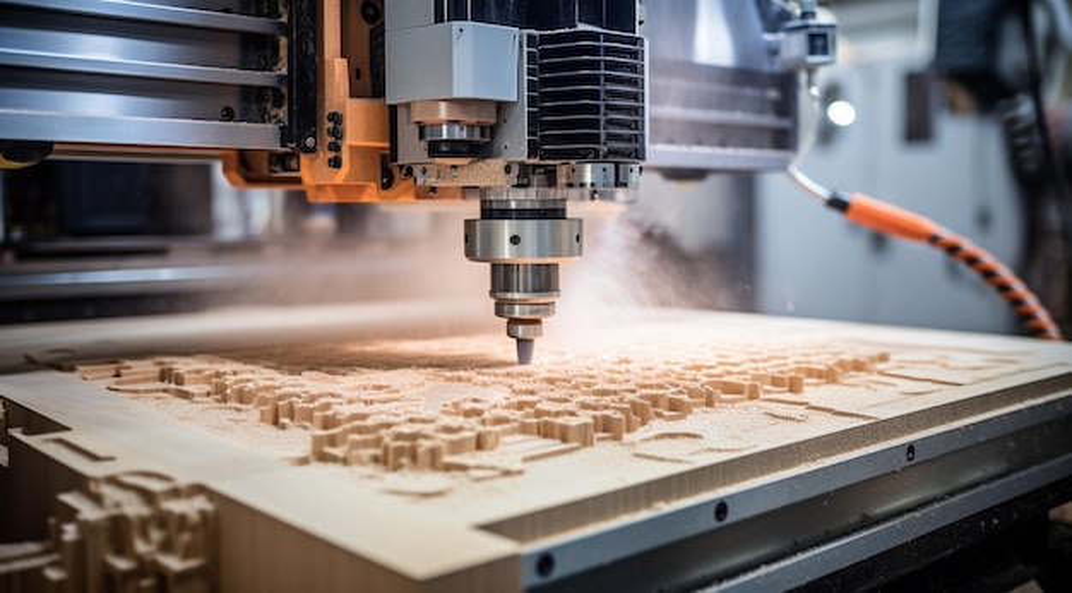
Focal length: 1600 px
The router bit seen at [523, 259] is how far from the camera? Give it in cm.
130.2 cm
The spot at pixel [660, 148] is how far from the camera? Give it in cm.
153.4 cm
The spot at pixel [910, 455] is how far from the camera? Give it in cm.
119.4 cm
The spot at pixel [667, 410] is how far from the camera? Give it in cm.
120.3 cm
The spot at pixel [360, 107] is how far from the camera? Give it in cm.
131.6 cm
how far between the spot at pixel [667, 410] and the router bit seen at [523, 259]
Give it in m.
0.187 m
